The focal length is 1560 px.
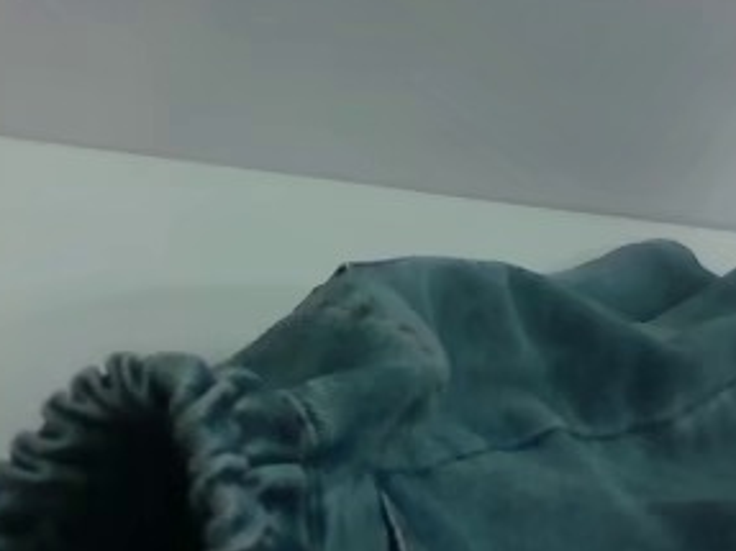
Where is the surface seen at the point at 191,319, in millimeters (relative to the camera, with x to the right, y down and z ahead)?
(-45, 11, 398)

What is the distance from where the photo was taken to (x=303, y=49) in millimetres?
474

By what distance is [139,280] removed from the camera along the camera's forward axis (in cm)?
40.2

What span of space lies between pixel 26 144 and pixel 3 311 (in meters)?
0.089

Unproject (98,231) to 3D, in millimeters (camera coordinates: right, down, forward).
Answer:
(-72, -12, 414)

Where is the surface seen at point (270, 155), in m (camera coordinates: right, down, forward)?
(-0.031, -0.038, 0.497)

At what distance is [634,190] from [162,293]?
28.7cm

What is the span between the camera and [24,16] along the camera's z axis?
1.333 ft

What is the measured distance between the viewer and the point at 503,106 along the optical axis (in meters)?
0.551

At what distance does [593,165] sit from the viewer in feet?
1.997

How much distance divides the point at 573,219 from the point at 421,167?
9.1 cm

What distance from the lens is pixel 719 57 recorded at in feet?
1.993

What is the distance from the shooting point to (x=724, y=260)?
66.5 centimetres

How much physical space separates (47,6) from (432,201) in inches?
7.35

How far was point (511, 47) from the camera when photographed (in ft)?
1.741

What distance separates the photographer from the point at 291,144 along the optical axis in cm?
50.0
